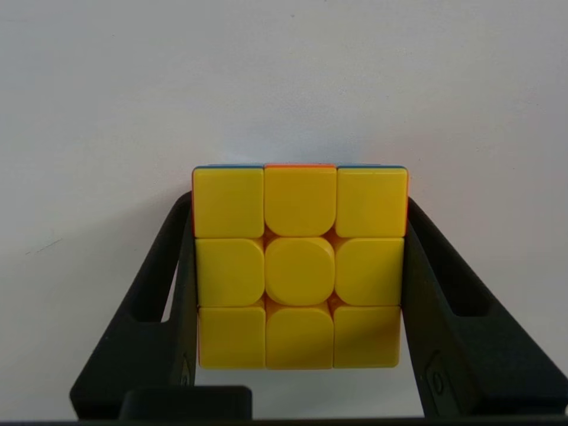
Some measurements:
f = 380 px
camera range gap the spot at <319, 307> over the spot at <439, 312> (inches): 1.1
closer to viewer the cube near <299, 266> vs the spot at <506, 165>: cube near <299, 266>
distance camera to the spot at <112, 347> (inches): 2.9
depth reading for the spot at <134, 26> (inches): 5.6
